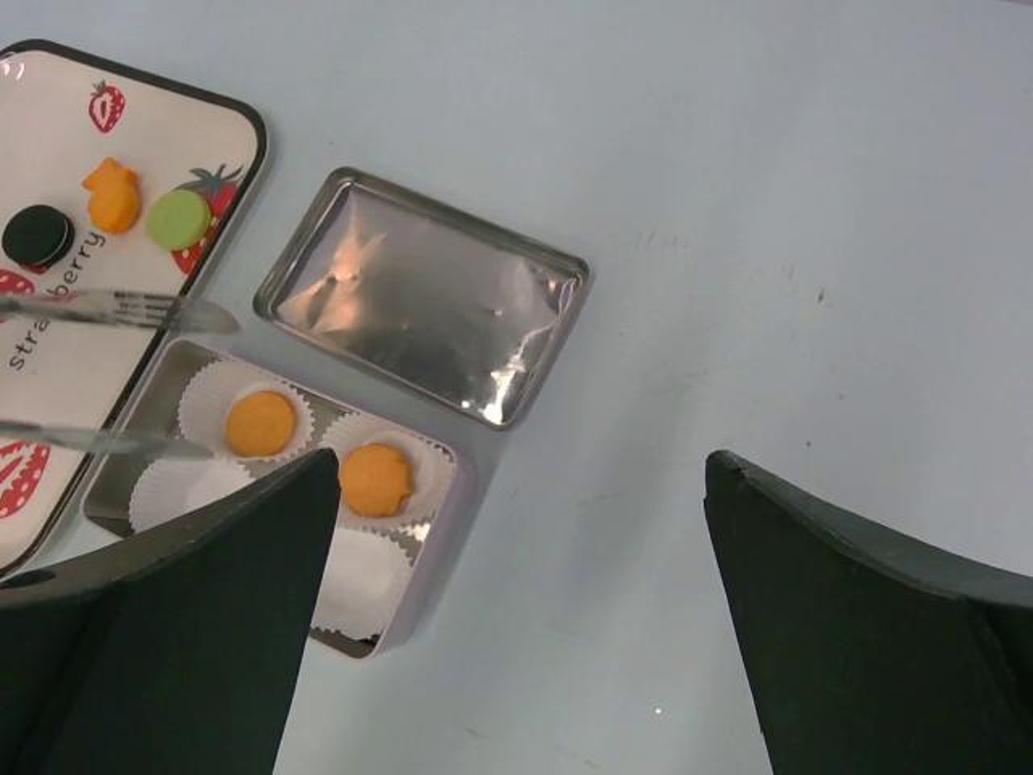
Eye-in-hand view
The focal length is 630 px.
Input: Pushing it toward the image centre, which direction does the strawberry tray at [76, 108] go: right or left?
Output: right
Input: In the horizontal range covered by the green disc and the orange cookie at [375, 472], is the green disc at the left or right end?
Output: left
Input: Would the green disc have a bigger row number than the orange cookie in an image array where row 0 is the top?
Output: no
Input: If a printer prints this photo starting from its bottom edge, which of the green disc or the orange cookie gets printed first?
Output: the orange cookie
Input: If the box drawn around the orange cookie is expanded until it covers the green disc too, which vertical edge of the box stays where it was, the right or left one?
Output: right
